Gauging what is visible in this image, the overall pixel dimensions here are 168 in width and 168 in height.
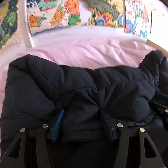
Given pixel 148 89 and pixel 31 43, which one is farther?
pixel 31 43

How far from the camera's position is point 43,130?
5.8 cm

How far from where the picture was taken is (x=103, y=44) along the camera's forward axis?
0.32 metres

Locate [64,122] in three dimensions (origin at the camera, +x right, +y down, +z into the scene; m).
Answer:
(-0.024, 0.048, 0.091)

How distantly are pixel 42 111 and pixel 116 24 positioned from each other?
1.725 ft

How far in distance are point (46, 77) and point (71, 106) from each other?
59 mm

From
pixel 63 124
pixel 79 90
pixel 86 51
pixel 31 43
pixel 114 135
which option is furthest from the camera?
pixel 31 43

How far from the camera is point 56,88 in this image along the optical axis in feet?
0.37

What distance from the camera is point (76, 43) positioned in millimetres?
293

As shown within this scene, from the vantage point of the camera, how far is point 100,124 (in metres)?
0.09

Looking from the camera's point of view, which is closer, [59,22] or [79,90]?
[79,90]

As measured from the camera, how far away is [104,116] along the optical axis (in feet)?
0.29

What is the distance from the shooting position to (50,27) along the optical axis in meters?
0.29

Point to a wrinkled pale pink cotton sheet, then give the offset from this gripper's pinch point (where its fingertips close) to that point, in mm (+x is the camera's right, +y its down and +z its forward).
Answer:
[89, 54], offset (22, -138, 116)

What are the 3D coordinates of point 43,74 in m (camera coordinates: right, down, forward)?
(-0.063, -0.016, 0.115)

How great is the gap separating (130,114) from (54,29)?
1.418ft

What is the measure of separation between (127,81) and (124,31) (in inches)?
18.02

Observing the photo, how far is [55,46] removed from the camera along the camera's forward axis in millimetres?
259
